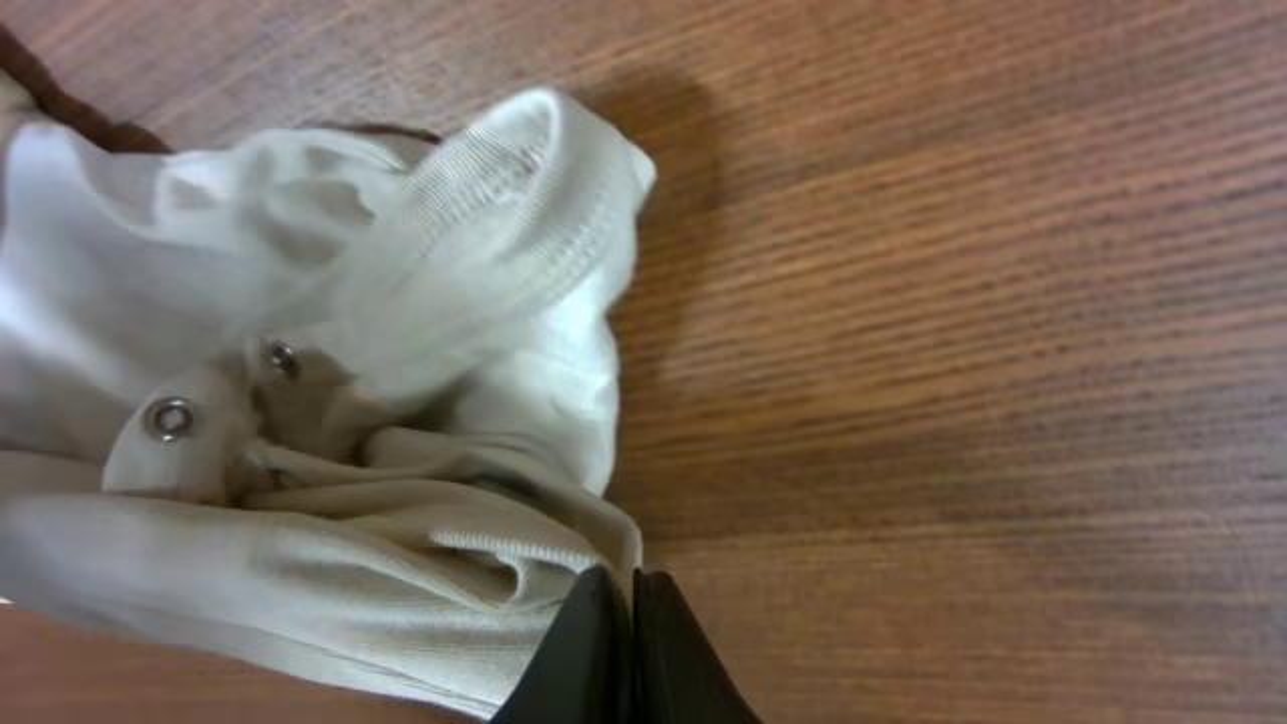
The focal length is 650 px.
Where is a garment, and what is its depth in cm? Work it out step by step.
Location: (310, 352)
Opposite edges: (323, 681), (327, 132)
Size in the image = √((327 - 323)² + (681 - 132)²) = 549 px
True size ≈ 12.5 cm
Distance from the camera = focal length · true size / size in the image = 650 · 12.5 / 549 = 14.8 cm
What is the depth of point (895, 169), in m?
0.111
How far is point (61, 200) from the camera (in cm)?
15.9
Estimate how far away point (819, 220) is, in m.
0.118
